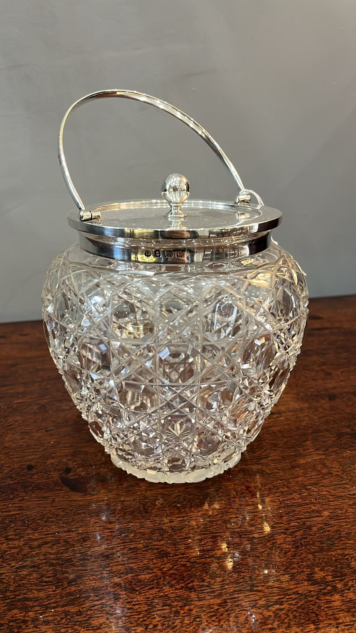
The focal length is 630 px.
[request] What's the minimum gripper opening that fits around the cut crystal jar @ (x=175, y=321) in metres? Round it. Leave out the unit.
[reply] 0.14
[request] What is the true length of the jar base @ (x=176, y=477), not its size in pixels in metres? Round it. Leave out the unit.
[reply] 0.07
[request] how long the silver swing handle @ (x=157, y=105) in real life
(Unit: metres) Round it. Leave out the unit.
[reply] 0.14
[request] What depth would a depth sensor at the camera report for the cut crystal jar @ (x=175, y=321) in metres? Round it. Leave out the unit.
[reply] 0.33
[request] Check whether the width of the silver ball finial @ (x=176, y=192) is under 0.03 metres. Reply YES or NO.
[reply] YES
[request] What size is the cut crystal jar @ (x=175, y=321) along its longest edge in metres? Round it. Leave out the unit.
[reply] 0.21
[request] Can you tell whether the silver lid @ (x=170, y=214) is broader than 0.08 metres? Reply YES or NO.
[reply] YES
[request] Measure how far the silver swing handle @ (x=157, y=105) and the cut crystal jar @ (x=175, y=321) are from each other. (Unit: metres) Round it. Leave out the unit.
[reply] 0.16
